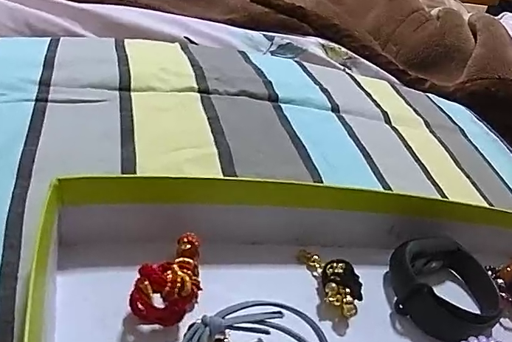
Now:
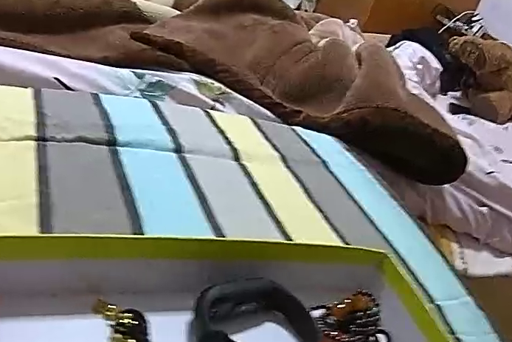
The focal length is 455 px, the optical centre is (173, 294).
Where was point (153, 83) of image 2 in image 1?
[283, 45]
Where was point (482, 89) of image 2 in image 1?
out of view
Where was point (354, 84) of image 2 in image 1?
[474, 54]
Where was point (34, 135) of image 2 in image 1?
[196, 87]
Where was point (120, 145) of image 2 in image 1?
[282, 101]
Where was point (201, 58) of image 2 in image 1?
[324, 23]
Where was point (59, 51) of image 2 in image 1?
[182, 12]
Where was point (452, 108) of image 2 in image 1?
out of view
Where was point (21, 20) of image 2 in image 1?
out of view
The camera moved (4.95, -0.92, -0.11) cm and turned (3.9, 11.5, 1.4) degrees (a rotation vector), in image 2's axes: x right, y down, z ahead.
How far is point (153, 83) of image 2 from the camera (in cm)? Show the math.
Same point in image 1: (283, 45)
Lens distortion: too large to triangulate
Estimated depth ≈ 50.5 cm
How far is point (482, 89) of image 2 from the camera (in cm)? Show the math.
Same point in image 1: out of view, so can't triangulate
Estimated depth ≈ 119.0 cm
